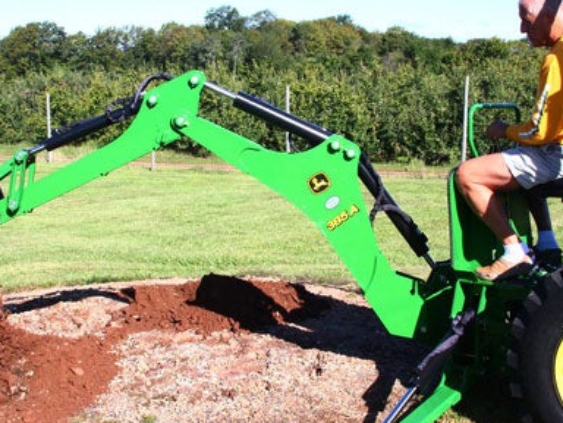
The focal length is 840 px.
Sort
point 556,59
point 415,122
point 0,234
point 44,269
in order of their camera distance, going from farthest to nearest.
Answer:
1. point 415,122
2. point 0,234
3. point 44,269
4. point 556,59

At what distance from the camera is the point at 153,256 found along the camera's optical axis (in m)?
10.2

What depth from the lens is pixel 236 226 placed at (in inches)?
497

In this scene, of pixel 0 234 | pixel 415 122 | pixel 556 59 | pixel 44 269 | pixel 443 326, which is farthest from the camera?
pixel 415 122

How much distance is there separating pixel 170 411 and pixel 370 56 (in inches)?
1943

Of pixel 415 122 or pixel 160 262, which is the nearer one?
pixel 160 262

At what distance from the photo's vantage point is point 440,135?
24409mm

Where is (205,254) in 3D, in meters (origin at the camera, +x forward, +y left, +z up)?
(10.13, 0.90, -0.52)

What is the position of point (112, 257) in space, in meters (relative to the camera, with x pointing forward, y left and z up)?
(10.23, 2.04, -0.56)

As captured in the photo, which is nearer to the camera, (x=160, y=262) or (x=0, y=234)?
(x=160, y=262)

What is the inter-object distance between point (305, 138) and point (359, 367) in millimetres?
1514

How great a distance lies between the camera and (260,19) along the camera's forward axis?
75.4 meters

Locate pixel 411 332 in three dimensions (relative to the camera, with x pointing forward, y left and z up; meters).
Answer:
(4.91, -0.76, -0.71)

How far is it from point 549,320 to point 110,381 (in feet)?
9.11

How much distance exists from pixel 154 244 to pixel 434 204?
18.8 feet

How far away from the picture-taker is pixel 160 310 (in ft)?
21.0

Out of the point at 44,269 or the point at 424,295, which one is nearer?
the point at 424,295

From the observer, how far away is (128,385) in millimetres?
5195

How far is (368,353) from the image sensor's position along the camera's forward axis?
5647 mm

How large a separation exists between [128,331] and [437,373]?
2.63 meters

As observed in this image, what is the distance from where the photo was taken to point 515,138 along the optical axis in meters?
4.31

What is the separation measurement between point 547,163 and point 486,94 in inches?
820

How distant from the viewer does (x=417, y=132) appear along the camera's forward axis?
81.0 feet
